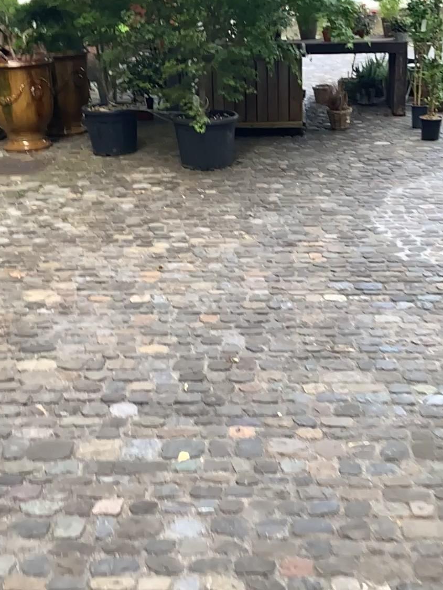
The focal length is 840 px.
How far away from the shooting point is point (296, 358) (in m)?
3.42

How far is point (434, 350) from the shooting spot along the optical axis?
3.45m

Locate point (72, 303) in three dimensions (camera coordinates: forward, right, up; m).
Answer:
(3.99, -0.70, -0.04)

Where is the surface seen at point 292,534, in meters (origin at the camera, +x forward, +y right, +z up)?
(2.40, 0.20, -0.68)

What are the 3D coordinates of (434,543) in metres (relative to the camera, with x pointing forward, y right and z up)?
(2.35, 0.60, -0.70)

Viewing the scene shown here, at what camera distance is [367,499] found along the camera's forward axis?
8.34ft

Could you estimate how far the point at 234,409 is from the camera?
10.0ft

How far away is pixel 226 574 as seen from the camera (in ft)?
7.39

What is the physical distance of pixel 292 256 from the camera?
14.8ft

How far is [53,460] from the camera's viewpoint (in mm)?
2776

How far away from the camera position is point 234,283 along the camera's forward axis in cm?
417

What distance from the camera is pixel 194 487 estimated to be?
2618 mm
